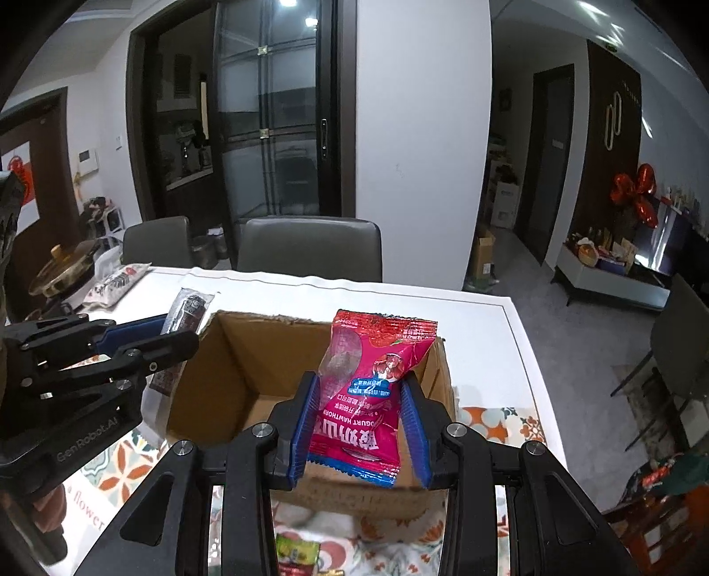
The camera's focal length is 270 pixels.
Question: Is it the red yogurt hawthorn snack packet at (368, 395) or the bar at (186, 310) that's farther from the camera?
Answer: the bar

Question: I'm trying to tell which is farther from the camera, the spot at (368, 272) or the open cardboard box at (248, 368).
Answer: the spot at (368, 272)

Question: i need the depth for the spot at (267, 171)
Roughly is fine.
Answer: 52 inches

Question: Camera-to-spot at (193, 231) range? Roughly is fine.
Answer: 79 inches

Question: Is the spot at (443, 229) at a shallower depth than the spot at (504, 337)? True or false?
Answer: false

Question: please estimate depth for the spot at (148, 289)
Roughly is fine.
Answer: 23 inches

